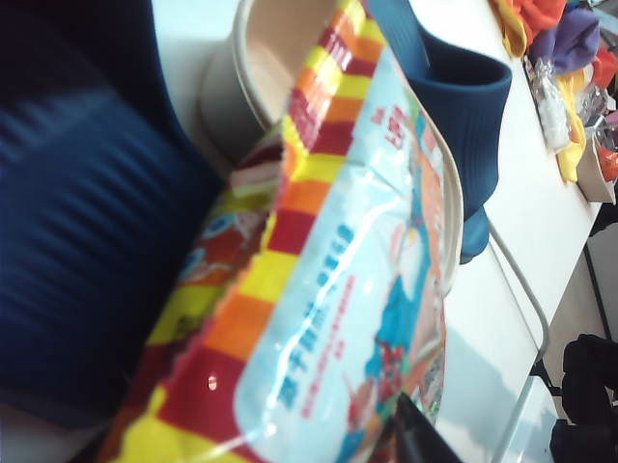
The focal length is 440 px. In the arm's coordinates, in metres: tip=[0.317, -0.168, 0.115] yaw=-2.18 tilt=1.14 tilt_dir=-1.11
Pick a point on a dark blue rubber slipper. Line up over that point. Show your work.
Dark blue rubber slipper: at (456, 89)
Going straight down, the gripper lands at: (274, 408)
Gap right in the picture ≈ 0.140 m
Gap up in the picture ≈ 0.187 m
Picture right, in the arm's axes = (cos(yaw), sin(yaw)) = (cos(-2.18), sin(-2.18)) = (-0.572, -0.820)
Picture up, in the arm's axes = (-sin(yaw), cos(yaw)) = (0.820, -0.572)
Move = gap right · picture right + gap up · picture up = 0.140 · (-0.572, -0.820) + 0.187 · (0.820, -0.572) = (0.073, -0.222) m
Goal = tip + move = (0.317, -0.168) + (0.073, -0.222) = (0.390, -0.390) m
Length of the move = √(0.073² + (-0.222)²) = 0.234 m
Lined up to begin with (within 0.02 m)? 0.234 ≥ 0.02, so no
